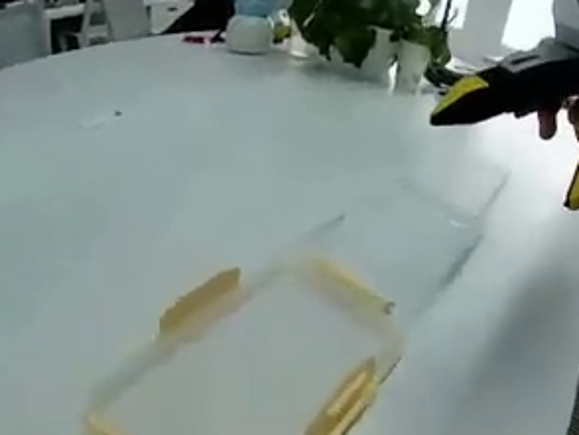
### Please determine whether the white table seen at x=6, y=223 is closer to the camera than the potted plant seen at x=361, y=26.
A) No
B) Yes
B)

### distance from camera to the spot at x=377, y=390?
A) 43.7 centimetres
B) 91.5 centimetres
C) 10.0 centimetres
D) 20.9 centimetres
D)

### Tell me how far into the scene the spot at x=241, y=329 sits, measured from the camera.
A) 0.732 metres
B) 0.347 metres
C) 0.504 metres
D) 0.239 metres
D)

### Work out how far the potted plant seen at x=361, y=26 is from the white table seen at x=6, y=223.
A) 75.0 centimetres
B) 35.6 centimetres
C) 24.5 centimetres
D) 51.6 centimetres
A)

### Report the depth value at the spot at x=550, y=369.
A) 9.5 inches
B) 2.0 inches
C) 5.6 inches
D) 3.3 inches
A)

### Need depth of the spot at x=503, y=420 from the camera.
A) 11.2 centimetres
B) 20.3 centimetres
B)

